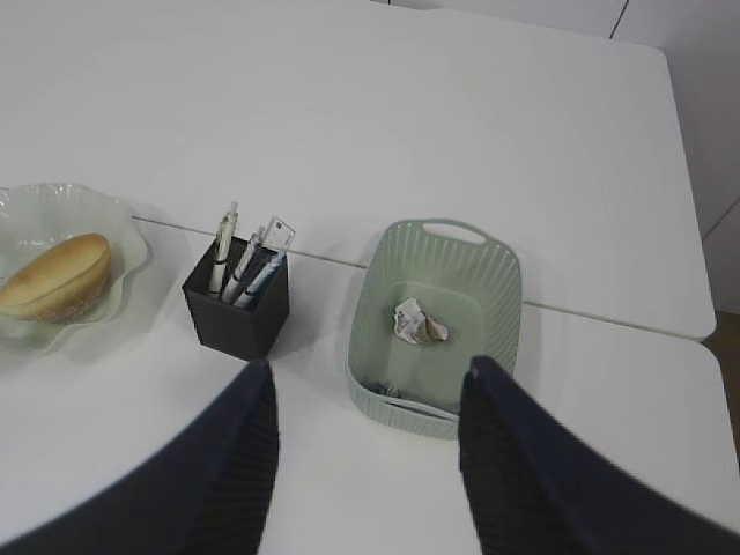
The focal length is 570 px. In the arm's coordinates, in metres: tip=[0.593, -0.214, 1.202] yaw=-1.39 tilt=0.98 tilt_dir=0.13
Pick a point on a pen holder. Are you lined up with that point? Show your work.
Pen holder: pixel (237, 303)
Spot straight below the gripper: (328, 548)
Offset right in the image ≈ -0.092 m
Offset up in the image ≈ 0.207 m
Image right, in the arm's axes = (cos(yaw), sin(yaw)) = (cos(-1.39), sin(-1.39)) = (0.180, -0.984)
Image up, in the arm's axes = (-sin(yaw), cos(yaw)) = (0.984, 0.180)
Move = offset right × image right + offset up × image up = -0.092 × (0.180, -0.984) + 0.207 × (0.984, 0.180) = (0.187, 0.128) m
Goal = tip + move = (0.593, -0.214) + (0.187, 0.128) = (0.780, -0.086) m
Length of the move = √(0.187² + 0.128²) = 0.227 m
Lined up (within 0.02 m)? 0.227 ≥ 0.02, so no
